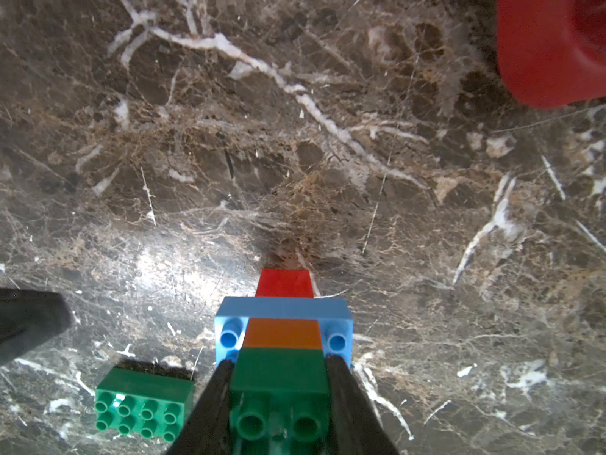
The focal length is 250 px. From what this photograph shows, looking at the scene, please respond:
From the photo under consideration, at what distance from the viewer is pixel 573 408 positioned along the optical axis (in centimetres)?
21.2

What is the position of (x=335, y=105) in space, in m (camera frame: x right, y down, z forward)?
(0.018, -0.066, 0.150)

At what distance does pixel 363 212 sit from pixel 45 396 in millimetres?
283

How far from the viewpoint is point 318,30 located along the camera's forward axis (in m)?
0.140

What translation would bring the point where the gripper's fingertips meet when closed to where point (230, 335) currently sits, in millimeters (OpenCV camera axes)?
(-27, -2, 24)

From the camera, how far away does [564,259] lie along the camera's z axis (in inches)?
7.14

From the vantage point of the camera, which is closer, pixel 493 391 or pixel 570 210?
pixel 570 210

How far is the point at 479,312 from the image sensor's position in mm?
188

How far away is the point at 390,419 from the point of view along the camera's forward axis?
20.8 centimetres

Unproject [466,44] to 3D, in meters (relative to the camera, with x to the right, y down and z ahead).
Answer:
(0.088, -0.093, 0.147)

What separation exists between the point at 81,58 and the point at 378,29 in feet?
0.554

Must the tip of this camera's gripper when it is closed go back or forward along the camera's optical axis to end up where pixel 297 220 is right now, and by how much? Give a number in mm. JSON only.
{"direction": "forward", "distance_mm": 70}

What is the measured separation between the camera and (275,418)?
0.080 meters

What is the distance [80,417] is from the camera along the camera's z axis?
0.641 ft

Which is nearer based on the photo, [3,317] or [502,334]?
[3,317]

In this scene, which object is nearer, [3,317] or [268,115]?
[3,317]

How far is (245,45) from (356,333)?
0.612 feet

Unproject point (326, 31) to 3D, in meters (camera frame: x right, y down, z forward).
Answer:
(0.012, -0.100, 0.141)

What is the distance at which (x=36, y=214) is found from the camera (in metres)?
0.154

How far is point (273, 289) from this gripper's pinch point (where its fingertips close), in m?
0.055

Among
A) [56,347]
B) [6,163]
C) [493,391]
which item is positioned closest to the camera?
[6,163]

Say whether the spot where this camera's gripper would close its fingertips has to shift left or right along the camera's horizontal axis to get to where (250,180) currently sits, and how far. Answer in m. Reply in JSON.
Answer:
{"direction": "left", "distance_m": 0.026}

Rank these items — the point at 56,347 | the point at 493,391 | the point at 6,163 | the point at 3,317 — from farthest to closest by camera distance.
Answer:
the point at 493,391 → the point at 56,347 → the point at 6,163 → the point at 3,317

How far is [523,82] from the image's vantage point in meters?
0.131

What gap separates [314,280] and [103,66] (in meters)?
0.176

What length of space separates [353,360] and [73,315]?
20.8 centimetres

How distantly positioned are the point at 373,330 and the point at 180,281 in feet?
0.459
